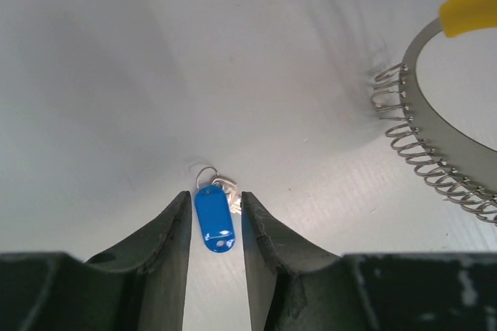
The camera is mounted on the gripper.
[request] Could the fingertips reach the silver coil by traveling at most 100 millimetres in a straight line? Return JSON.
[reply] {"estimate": false}
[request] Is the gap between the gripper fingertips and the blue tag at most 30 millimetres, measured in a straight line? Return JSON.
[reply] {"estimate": false}
